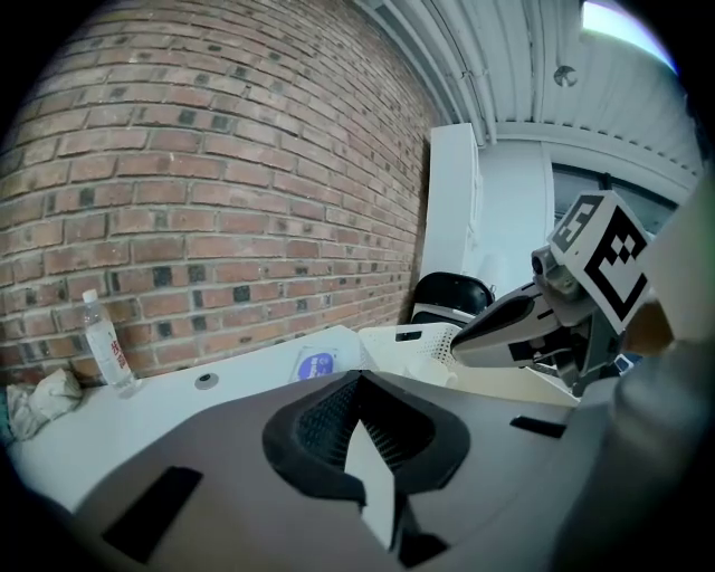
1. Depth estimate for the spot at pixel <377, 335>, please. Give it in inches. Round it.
13 inches
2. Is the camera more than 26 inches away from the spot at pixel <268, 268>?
no
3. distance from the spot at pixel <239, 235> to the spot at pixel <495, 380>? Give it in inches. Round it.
25 inches
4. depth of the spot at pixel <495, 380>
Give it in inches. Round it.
10 inches
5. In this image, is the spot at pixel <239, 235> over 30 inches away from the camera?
no
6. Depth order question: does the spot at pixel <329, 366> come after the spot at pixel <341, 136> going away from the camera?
no
